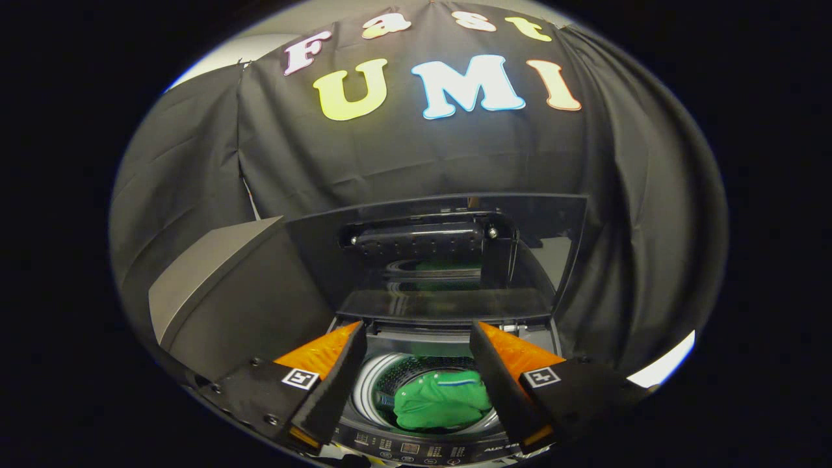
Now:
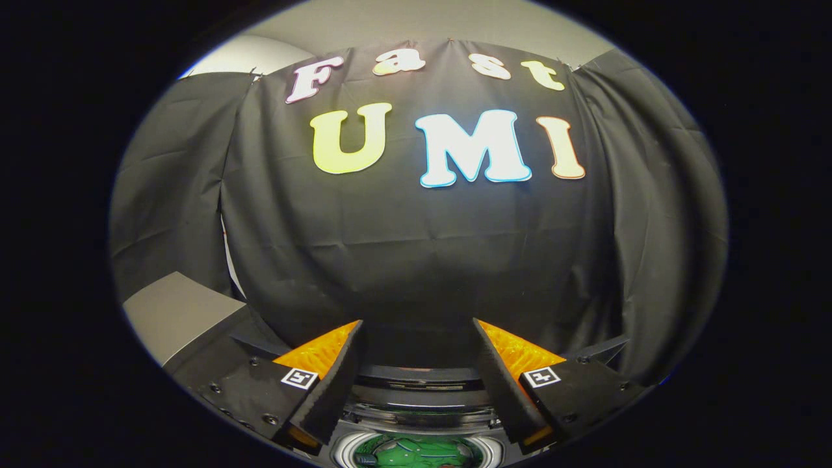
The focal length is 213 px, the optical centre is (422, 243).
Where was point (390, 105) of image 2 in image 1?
[385, 60]
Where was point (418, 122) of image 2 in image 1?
[414, 69]
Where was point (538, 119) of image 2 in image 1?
[528, 62]
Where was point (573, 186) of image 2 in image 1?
[570, 116]
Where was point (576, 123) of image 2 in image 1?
[567, 66]
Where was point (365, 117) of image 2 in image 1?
[364, 72]
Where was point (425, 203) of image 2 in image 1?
[430, 133]
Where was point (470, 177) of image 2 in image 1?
[468, 107]
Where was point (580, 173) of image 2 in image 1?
[576, 106]
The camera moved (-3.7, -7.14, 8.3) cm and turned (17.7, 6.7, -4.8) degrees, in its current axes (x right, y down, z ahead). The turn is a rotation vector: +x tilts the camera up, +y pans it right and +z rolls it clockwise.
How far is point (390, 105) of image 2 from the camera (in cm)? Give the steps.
Same point in image 1: (385, 60)
Lens distortion: too large to triangulate
Estimated depth ≈ 62.0 cm
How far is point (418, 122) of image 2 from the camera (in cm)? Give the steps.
Same point in image 1: (414, 69)
Lens distortion: too large to triangulate
Estimated depth ≈ 61.5 cm
